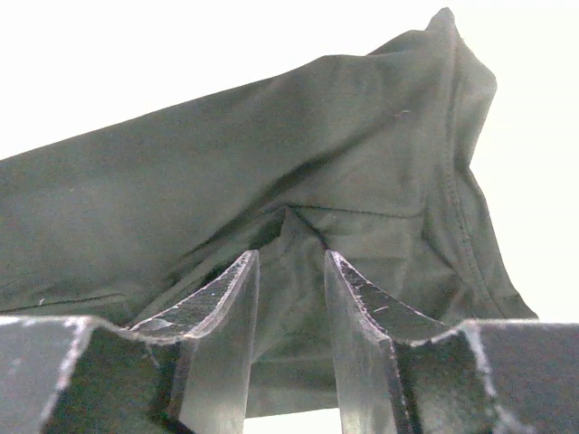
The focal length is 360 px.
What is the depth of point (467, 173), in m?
0.20
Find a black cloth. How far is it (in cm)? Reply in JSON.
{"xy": [342, 153], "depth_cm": 20.1}
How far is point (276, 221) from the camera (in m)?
0.22
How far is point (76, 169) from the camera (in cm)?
24.7
